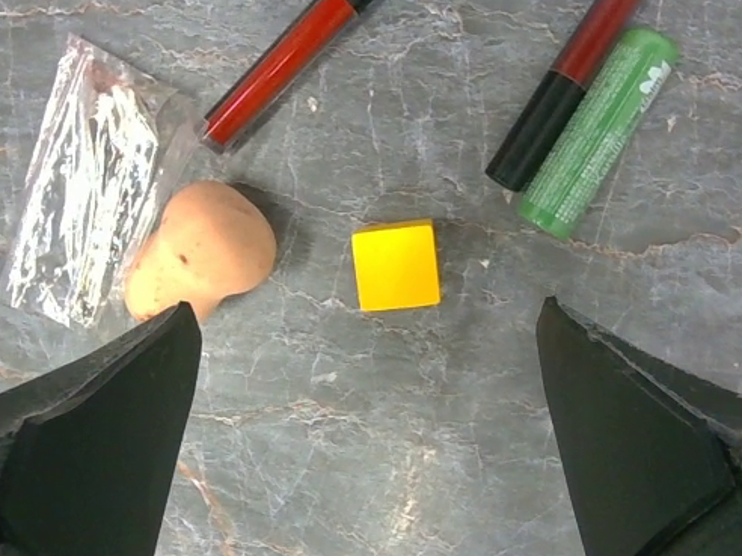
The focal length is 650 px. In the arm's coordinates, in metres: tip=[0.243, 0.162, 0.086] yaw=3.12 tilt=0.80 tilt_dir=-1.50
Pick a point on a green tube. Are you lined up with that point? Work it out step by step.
Green tube: at (575, 171)
Where the gripper would land if lowered straight down: (384, 283)
Error right in the image ≈ 0.058 m
Error up in the image ≈ 0.034 m
Image right, in the arm's axes = (cos(yaw), sin(yaw)) = (cos(3.12), sin(3.12)) = (-1.000, 0.022)
Image up, in the arm's axes = (-sin(yaw), cos(yaw)) = (-0.022, -1.000)
Move = error right * image right + error up * image up = 0.058 * (-1.000, 0.022) + 0.034 * (-0.022, -1.000) = (-0.059, -0.033) m
New position = tip + move = (0.243, 0.162) + (-0.059, -0.033) = (0.184, 0.129) m
Distance to move = sqrt((-0.059)^2 + (-0.033)^2) = 0.068 m
Lined up (within 0.02 m)? 0.068 >= 0.02, so no
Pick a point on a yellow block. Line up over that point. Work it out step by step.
Yellow block: at (397, 265)
Where the gripper would land if lowered straight down: (384, 283)
Error right in the image ≈ 0.004 m
Error up in the image ≈ 0.006 m
Image right, in the arm's axes = (cos(yaw), sin(yaw)) = (cos(3.12), sin(3.12)) = (-1.000, 0.022)
Image up, in the arm's axes = (-sin(yaw), cos(yaw)) = (-0.022, -1.000)
Move = error right * image right + error up * image up = 0.004 * (-1.000, 0.022) + 0.006 * (-0.022, -1.000) = (-0.004, -0.006) m
New position = tip + move = (0.243, 0.162) + (-0.004, -0.006) = (0.239, 0.156) m
Distance to move = sqrt((-0.004)^2 + (-0.006)^2) = 0.007 m
Lined up before moving (within 0.02 m)? 0.007 < 0.02, so yes
